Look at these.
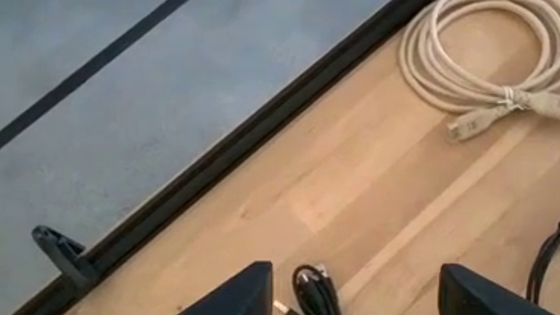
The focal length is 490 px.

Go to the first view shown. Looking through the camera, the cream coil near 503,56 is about 44.1 cm away.
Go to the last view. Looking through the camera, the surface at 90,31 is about 189.8 cm away.
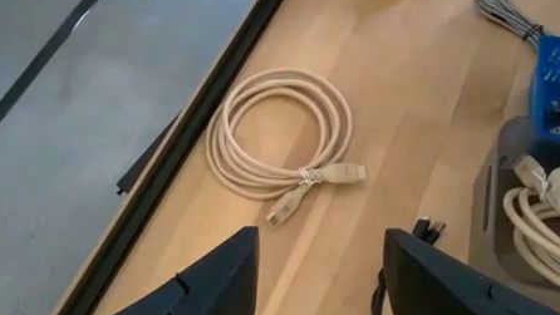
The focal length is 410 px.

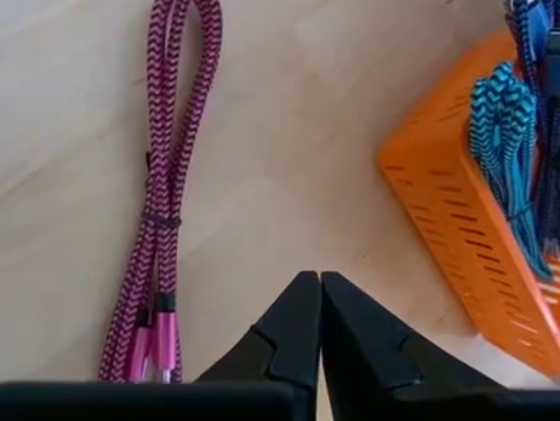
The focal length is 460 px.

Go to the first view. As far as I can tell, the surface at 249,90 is 158.1 cm from the camera.
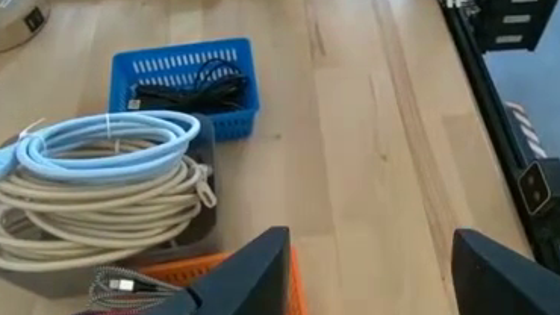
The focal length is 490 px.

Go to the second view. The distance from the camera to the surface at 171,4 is 175.9 cm.
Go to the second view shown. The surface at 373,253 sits 37.4 cm from the camera.
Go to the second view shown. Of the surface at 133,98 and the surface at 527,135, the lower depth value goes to the surface at 527,135.
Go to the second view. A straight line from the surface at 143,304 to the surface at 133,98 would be 159.6 cm long.
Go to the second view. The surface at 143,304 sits 6.4 cm from the camera.
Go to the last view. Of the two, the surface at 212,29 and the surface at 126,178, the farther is the surface at 212,29.
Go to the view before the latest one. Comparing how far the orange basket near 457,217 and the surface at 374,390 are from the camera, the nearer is the surface at 374,390.
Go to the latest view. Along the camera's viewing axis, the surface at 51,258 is 37.9 cm out.
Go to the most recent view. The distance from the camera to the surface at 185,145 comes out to 40.3 cm.
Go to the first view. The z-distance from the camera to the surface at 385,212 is 39.4 cm.
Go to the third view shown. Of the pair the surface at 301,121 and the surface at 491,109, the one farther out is the surface at 301,121.
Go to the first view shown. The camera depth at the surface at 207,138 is 152.7 cm.
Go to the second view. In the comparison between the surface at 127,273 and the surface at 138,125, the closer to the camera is the surface at 127,273.
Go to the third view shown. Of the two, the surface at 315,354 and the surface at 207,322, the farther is the surface at 207,322.
